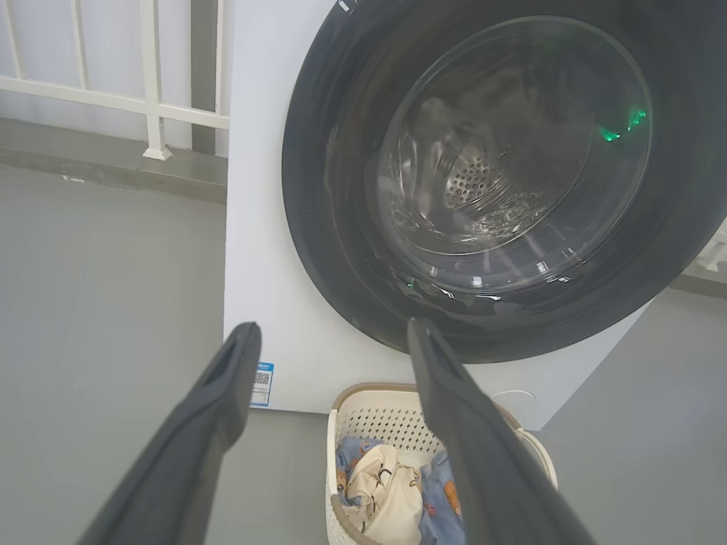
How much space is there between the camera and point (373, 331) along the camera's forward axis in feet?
1.588

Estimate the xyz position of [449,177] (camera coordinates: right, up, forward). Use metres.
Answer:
(0.105, 0.117, 0.466)

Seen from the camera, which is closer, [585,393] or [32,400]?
[32,400]

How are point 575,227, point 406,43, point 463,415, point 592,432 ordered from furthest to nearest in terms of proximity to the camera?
1. point 592,432
2. point 575,227
3. point 406,43
4. point 463,415

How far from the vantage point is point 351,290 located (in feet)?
1.460

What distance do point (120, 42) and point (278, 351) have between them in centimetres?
92.7

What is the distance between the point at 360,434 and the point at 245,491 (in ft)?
0.597

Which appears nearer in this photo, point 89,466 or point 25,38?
point 89,466

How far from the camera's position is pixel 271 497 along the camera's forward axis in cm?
51.8

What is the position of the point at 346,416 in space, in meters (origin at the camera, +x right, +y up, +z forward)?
(-0.026, -0.213, 0.556)

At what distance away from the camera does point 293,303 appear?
0.481 meters

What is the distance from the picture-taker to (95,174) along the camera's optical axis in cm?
98.0

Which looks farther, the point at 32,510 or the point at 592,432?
the point at 592,432

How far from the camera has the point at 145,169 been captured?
988 millimetres

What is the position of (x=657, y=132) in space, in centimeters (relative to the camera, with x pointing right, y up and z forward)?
(30.3, 14.5, 38.9)

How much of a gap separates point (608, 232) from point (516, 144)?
15.4cm

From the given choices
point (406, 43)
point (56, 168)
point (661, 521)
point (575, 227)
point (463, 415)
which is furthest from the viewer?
point (56, 168)

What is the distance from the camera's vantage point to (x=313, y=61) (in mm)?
310

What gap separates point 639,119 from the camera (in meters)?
0.391

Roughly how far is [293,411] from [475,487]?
2.015 ft

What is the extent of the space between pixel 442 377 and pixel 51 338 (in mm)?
769

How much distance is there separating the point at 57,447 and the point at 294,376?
13.17 inches

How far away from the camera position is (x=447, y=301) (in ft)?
1.599
